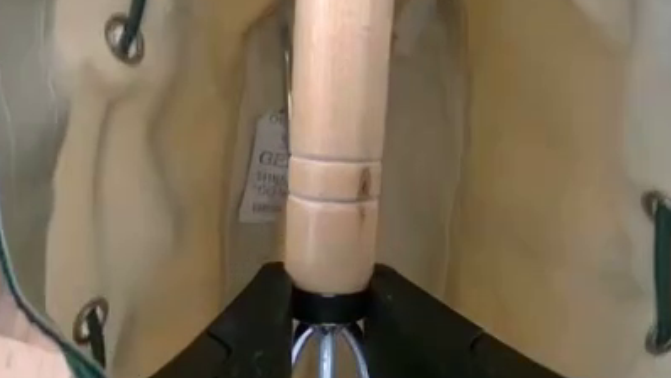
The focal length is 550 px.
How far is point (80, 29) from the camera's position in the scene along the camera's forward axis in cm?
9.4

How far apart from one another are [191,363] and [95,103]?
58mm

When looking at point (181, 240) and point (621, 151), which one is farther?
point (181, 240)

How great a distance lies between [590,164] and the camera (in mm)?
125

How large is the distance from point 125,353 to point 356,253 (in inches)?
2.25

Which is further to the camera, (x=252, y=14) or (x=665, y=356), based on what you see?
(x=252, y=14)

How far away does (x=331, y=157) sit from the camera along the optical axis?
9.4 centimetres

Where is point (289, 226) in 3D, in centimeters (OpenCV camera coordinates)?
(-0.9, 0.7, 10.0)

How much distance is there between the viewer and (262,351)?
0.069 meters

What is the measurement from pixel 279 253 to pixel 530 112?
11.0 centimetres

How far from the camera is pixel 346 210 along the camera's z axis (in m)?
0.096

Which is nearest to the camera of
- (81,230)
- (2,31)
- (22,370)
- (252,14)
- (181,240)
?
(2,31)

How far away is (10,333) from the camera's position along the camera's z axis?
22.3 centimetres

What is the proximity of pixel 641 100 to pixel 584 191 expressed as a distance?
0.030 meters

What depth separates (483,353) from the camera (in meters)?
0.070

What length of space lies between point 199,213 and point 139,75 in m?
0.054

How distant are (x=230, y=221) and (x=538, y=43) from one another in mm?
131

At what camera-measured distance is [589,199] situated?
128 millimetres

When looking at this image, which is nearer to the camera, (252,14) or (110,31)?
(110,31)

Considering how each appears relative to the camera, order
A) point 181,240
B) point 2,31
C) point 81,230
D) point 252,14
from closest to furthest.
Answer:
1. point 2,31
2. point 81,230
3. point 181,240
4. point 252,14

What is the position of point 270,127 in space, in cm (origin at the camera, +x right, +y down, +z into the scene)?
(-2.6, -2.4, 21.7)

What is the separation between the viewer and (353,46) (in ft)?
0.304

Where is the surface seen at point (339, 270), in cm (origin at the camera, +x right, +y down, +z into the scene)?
(0.0, 1.4, 9.7)
